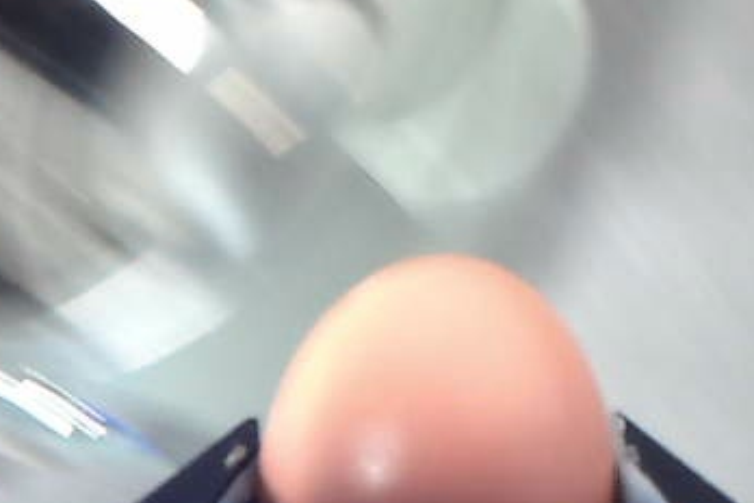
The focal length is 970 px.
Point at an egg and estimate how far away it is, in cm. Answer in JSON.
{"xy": [440, 454], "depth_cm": 9.9}
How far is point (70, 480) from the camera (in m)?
0.373
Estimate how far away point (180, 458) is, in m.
0.328
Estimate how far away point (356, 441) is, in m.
0.102
